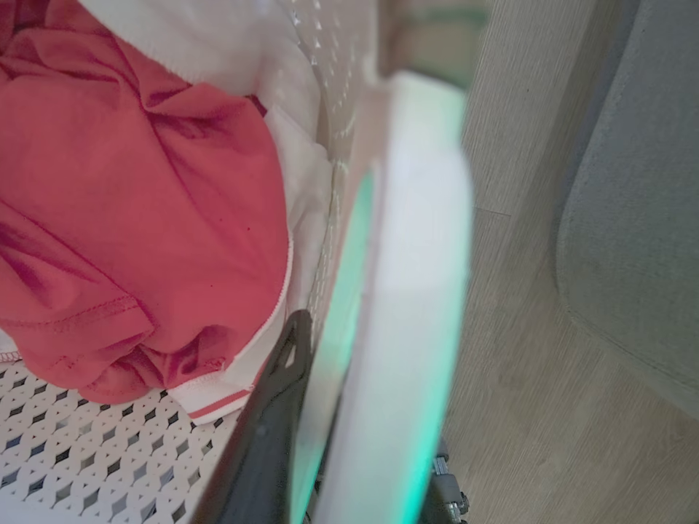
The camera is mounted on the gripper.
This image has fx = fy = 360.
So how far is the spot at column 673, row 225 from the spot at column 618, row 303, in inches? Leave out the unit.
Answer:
2.3
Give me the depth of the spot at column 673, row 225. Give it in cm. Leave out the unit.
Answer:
19.1
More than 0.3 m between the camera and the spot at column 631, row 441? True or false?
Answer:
true
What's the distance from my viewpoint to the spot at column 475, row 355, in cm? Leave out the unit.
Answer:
44.8
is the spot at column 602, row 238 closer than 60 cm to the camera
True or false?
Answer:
true
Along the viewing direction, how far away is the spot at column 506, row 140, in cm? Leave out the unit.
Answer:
39.0
